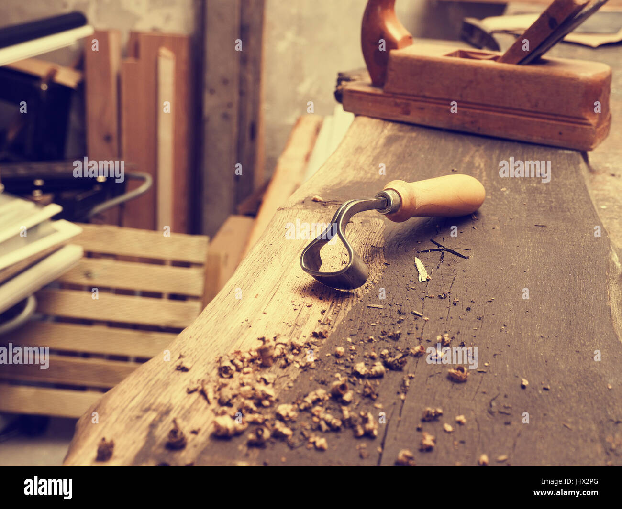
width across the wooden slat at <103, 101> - 0.4 feet.
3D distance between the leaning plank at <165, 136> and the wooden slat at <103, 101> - 1.0 feet.
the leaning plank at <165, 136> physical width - 0.2 feet.
